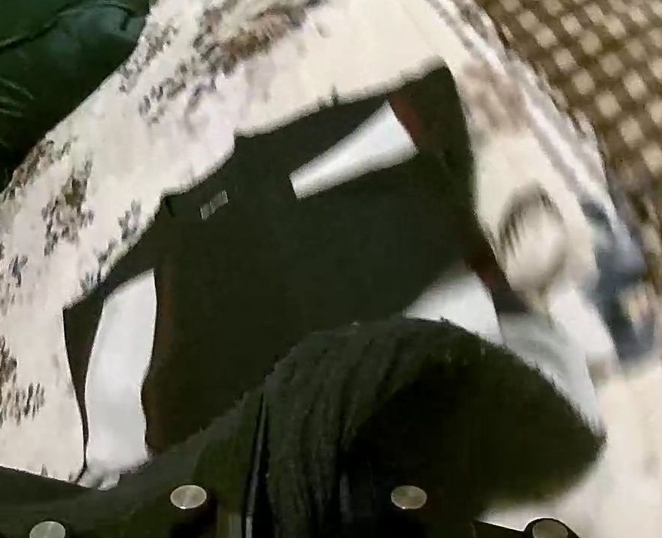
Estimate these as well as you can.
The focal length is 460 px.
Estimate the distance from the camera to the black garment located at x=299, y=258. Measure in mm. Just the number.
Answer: 383
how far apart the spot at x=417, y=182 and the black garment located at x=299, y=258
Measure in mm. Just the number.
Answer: 116
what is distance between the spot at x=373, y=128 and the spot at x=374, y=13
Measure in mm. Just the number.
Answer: 170
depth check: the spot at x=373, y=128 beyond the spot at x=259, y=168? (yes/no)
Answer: no
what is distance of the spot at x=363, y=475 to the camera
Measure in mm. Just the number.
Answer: 81
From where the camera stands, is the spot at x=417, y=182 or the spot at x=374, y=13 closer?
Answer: spot at x=417, y=182
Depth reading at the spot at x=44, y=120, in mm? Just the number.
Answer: 1025
